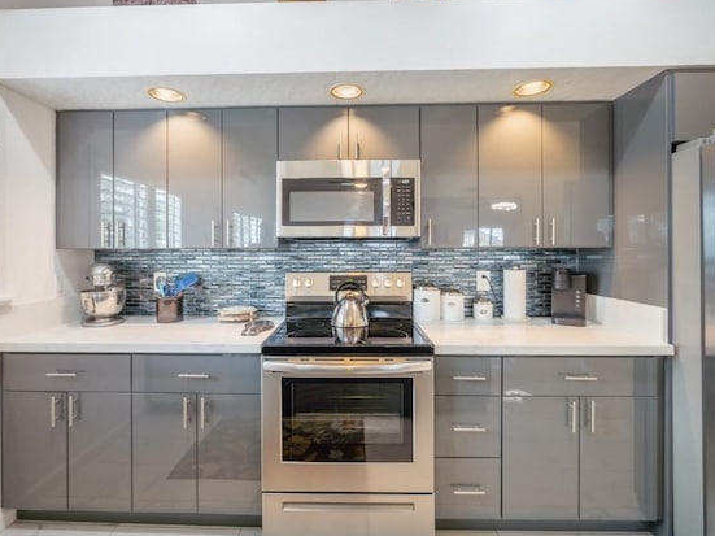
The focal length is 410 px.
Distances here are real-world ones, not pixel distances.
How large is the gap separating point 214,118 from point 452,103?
4.22 ft

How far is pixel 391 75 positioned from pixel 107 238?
1.73 m

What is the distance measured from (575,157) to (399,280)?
3.76 ft

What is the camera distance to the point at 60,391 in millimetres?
1856

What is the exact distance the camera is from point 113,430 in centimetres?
186

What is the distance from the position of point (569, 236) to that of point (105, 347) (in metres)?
2.35

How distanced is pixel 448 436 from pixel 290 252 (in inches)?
53.5

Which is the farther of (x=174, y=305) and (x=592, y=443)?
(x=174, y=305)

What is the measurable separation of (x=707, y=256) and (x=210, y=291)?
2.47 metres

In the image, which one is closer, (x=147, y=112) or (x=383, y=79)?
(x=383, y=79)

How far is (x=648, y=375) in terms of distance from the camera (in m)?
1.86

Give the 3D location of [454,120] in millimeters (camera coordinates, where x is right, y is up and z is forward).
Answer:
(519, 795, 2191)

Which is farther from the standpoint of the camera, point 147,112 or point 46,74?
point 147,112

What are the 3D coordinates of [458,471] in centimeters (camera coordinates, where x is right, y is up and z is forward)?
(45, -91, 188)

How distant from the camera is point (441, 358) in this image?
6.09 feet

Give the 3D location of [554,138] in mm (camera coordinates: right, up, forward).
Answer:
(1048, 694, 2197)

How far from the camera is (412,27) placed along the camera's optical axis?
176cm

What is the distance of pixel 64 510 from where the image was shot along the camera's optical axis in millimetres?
1924

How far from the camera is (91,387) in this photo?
6.08 ft

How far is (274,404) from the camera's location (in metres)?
1.78

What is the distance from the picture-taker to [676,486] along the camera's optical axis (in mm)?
1826
